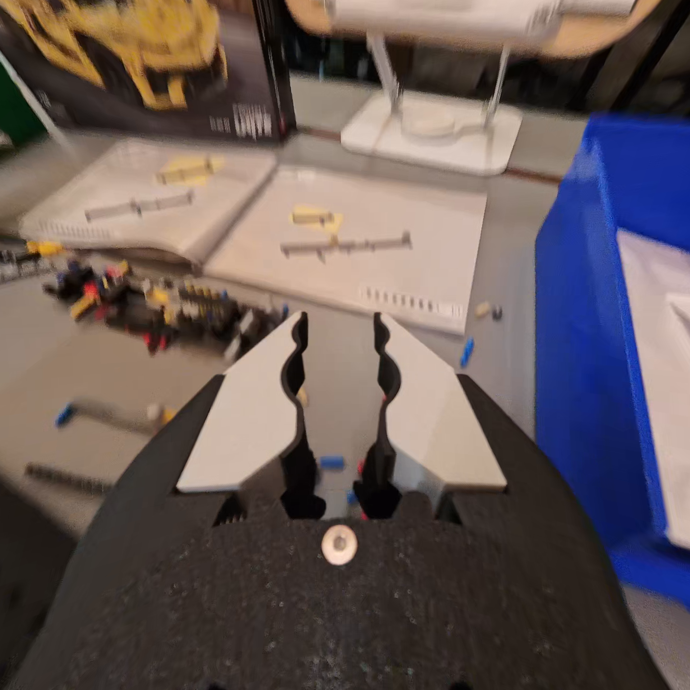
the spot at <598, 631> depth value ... 0.04 m
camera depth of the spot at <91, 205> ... 0.36 m
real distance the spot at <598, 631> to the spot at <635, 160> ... 0.32 m
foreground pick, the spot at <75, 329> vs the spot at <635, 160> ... The spot at <635, 160>
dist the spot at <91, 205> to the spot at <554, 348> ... 0.52 m
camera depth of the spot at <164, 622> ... 0.04 m
